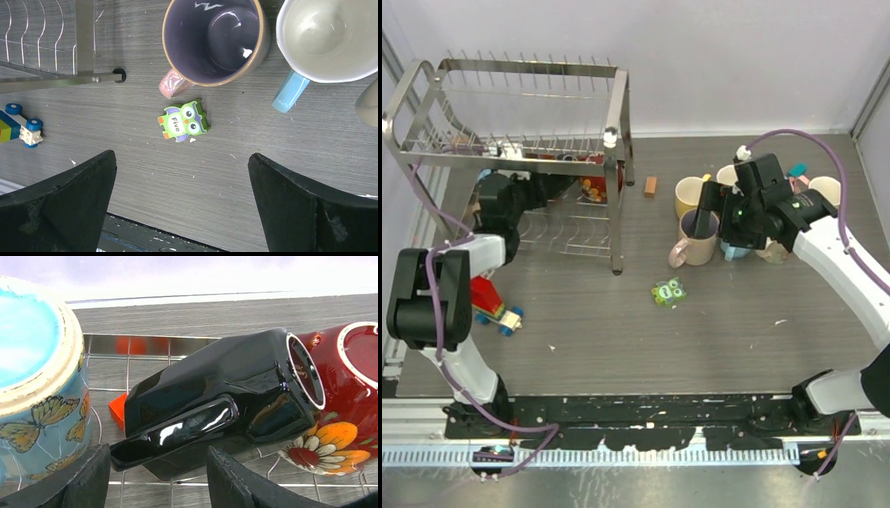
(1) In this image, how far are the gripper's fingertips from the black cup at 214,398? I need it in centimeters. Leave out the unit.
Solution: 4.0
